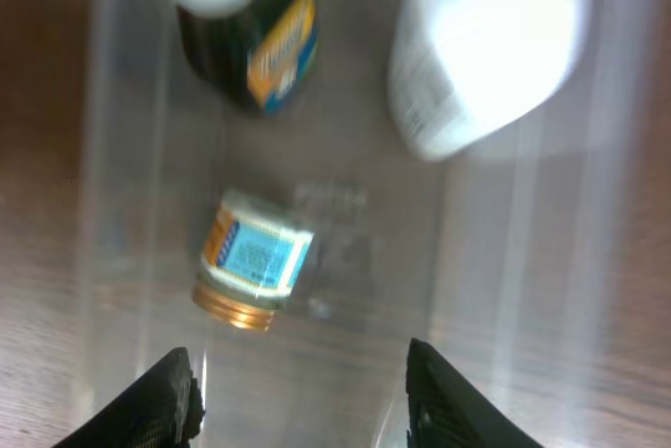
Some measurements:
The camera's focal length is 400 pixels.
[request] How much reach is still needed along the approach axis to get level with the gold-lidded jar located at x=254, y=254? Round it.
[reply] Looks like 0.07 m.
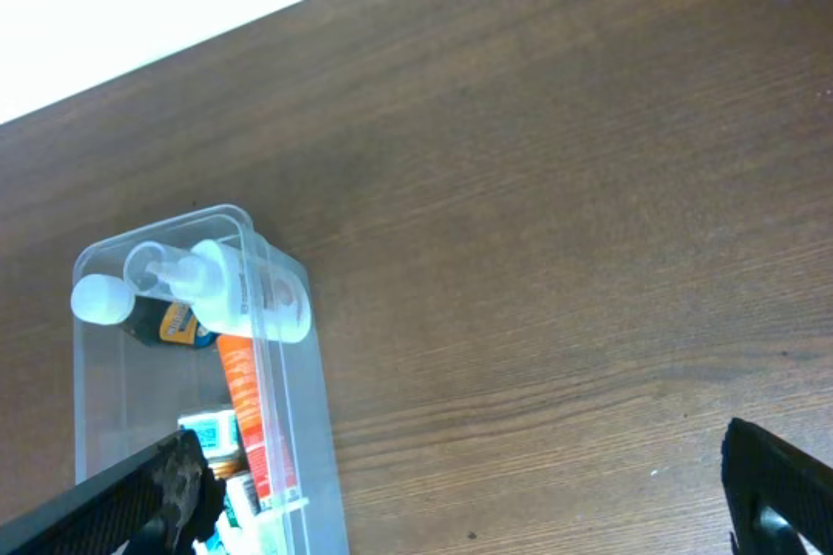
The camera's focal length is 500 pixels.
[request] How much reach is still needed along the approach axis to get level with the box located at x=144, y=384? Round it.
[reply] Looks like 0.23 m.
